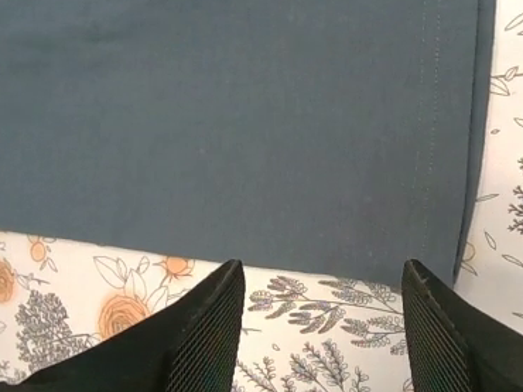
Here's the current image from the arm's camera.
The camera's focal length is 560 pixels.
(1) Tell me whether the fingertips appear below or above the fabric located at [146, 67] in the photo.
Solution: below
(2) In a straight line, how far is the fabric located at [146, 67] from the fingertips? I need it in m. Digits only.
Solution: 0.184
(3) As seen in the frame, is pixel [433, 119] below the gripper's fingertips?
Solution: no
